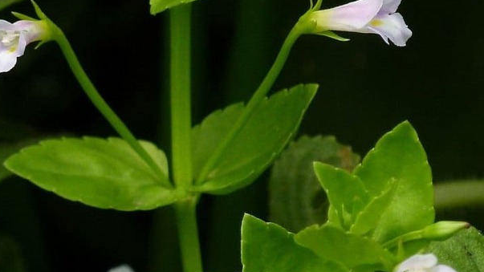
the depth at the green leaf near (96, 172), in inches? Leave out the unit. 5.7
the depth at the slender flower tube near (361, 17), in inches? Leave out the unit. 5.1
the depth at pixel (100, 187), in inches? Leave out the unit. 5.6
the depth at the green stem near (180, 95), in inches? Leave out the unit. 5.5
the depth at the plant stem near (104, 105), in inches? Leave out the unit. 5.5
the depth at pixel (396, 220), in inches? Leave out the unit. 4.8
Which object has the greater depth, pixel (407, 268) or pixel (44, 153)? pixel (44, 153)
